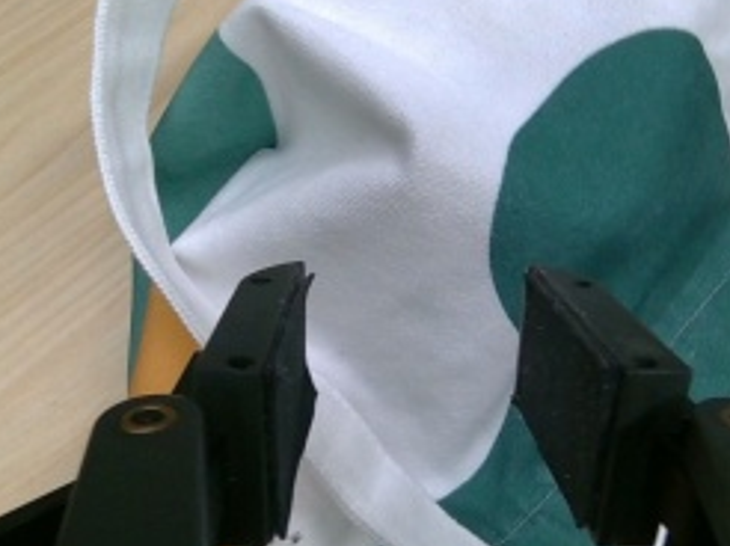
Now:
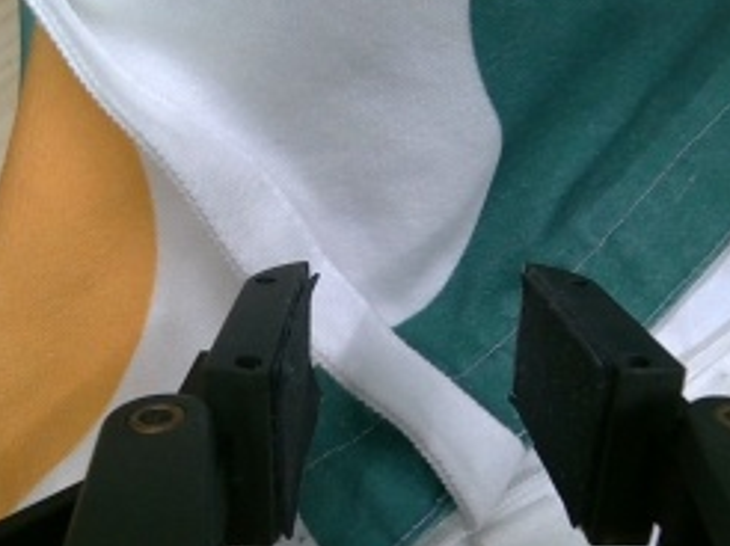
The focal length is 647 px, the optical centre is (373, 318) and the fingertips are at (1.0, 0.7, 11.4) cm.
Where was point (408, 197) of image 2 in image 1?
[450, 396]
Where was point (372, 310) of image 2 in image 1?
[418, 485]
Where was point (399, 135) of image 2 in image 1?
[440, 350]
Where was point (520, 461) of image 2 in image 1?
out of view
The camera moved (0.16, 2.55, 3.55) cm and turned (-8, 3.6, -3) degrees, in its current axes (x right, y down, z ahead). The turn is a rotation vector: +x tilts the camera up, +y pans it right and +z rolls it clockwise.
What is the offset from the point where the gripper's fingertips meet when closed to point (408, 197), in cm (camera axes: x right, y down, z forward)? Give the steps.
Same point in image 1: (450, 396)
Lens distortion: small
Corrected for the turn = (450, 396) rotated by (8, -3.6, 3) degrees = (407, 308)
Parallax in y = 308 - 197 = 111 px
Pixels from centre = 308 - 318 = -10 px
Depth = (focal length * move down - pixels from centre * move ahead) / parallax = (647 * 2.55 - (-10) * 3.55) / 111 = (1649.85 - (-35.5)) / 111 = 1685.35 / 111 = 15.2 cm
Right of the camera = (x - centre x) * depth / focal length = (408 - 373) * 15.2 / 647 = 0.8 cm
Down from the camera = (y - centre y) * depth / focal length = (197 - 318) * 15.2 / 647 = -2.8 cm
Offset = (right, down, depth) - fingertips = (0.8, -2.8, 15.2) - (1.0, 0.7, 11.4) = (-0.2, -3.5, 3.8) cm
Would closing now pinch that exact spot? no
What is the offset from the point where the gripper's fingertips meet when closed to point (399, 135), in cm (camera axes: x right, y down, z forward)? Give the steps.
Same point in image 1: (440, 350)
Lens distortion: small
Corrected for the turn = (440, 350) rotated by (8, -3.6, 3) degrees = (400, 262)
Parallax in y = 262 - 135 = 127 px
Pixels from centre = 262 - 318 = -56 px
Depth = (focal length * move down - pixels from centre * move ahead) / parallax = (647 * 2.55 - (-56) * 3.55) / 127 = (1649.85 - (-198.8)) / 127 = 1848.65 / 127 = 14.6 cm
Right of the camera = (x - centre x) * depth / focal length = (399 - 373) * 14.6 / 647 = 0.6 cm
Down from the camera = (y - centre y) * depth / focal length = (135 - 318) * 14.6 / 647 = -4.1 cm
Offset = (right, down, depth) - fingertips = (0.6, -4.1, 14.6) - (1.0, 0.7, 11.4) = (-0.4, -4.8, 3.2) cm
Would closing now pinch that exact spot? no
